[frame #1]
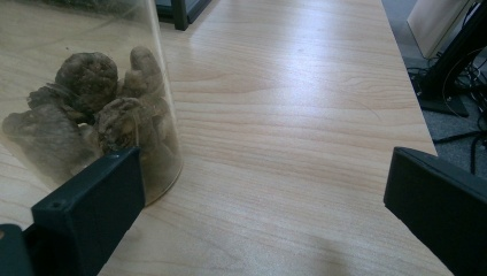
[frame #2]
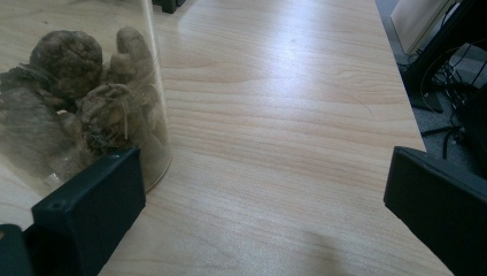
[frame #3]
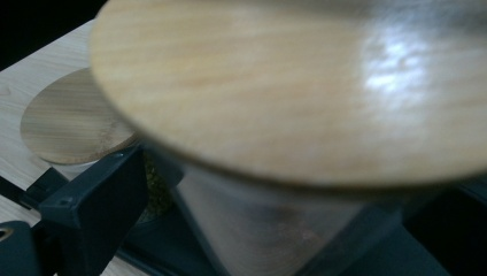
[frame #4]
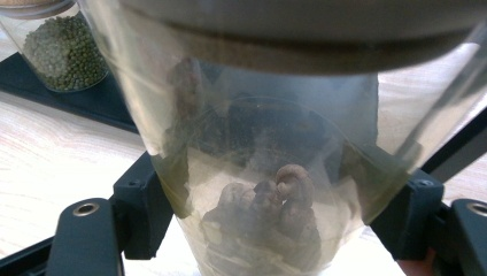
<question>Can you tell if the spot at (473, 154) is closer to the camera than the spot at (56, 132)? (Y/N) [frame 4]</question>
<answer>Y</answer>
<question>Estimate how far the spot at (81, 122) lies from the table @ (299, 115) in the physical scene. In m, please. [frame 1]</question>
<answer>roughly 0.127 meters</answer>
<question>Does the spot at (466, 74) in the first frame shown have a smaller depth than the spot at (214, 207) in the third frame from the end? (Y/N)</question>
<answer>N</answer>
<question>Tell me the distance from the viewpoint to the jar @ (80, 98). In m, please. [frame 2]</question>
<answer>roughly 0.074 meters</answer>
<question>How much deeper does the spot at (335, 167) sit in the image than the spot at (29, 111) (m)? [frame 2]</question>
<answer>roughly 0.069 meters</answer>
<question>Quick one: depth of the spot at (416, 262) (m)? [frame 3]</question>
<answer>roughly 0.155 meters</answer>
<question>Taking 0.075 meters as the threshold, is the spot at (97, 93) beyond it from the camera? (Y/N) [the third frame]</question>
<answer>Y</answer>
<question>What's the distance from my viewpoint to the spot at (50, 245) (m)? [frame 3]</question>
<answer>roughly 0.055 meters</answer>
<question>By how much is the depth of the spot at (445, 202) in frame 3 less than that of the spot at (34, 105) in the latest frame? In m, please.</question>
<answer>0.171 meters</answer>
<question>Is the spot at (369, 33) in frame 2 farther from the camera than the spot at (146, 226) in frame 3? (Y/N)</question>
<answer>Y</answer>
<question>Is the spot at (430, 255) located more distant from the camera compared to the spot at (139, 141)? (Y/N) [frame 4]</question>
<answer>N</answer>
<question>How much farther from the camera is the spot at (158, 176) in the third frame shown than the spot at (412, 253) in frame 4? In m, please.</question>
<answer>0.077 meters</answer>
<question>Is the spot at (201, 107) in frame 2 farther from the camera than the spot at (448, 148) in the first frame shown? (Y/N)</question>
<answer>N</answer>
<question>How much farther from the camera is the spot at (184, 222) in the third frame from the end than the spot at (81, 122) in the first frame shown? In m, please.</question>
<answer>0.028 meters</answer>
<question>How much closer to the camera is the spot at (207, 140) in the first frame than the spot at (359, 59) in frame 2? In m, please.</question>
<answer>0.063 meters</answer>
